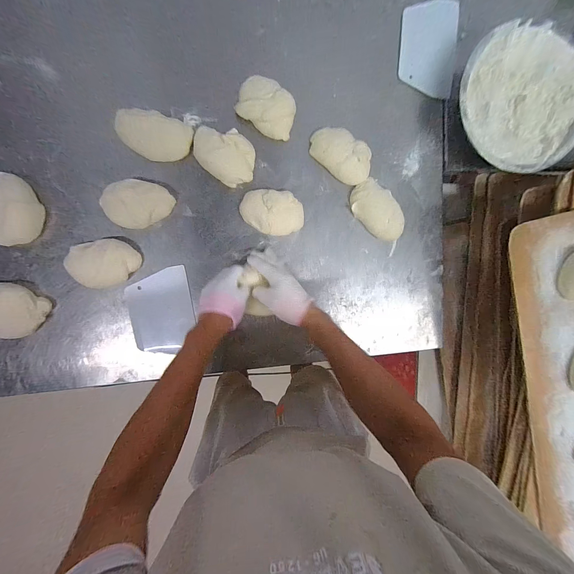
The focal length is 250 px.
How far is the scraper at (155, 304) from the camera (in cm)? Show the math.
Edges: (169, 266), (169, 354)
Actual size ≈ 18.2 cm
Size in the image = 354 - 266 = 88 px
Depth = focal length · actual size / size in the image = 250 · 18.2 / 88 = 51.7 cm
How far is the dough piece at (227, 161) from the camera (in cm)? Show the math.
Edges: (193, 153), (255, 153)
Actual size ≈ 12.2 cm
Size in the image = 255 - 193 = 62 px
Depth = focal length · actual size / size in the image = 250 · 12.2 / 62 = 49.2 cm
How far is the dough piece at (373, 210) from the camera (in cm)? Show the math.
Edges: (354, 186), (401, 235)
Actual size ≈ 14.4 cm
Size in the image = √((401 - 354)² + (235 - 186)²) = 68 px
Depth = focal length · actual size / size in the image = 250 · 14.4 / 68 = 52.9 cm
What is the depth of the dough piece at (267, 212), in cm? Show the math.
Edges: (239, 212), (304, 212)
Actual size ≈ 13.1 cm
Size in the image = 304 - 239 = 65 px
Depth = focal length · actual size / size in the image = 250 · 13.1 / 65 = 50.4 cm
